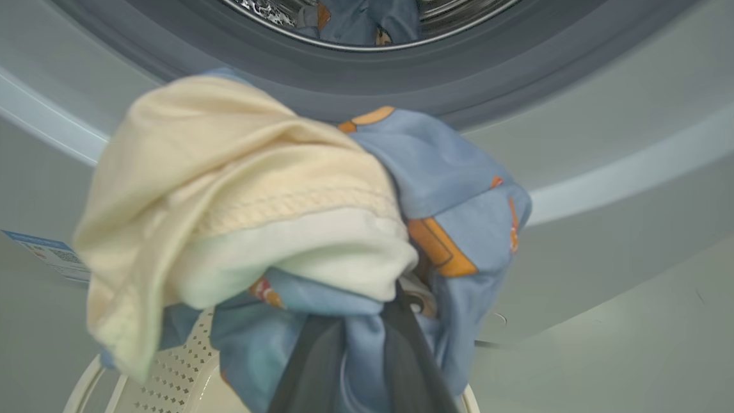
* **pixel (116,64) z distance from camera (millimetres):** 157
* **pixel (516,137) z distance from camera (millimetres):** 157
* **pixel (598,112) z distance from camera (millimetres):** 140
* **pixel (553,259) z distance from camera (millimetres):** 207
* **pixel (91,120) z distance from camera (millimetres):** 173
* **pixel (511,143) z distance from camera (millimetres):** 159
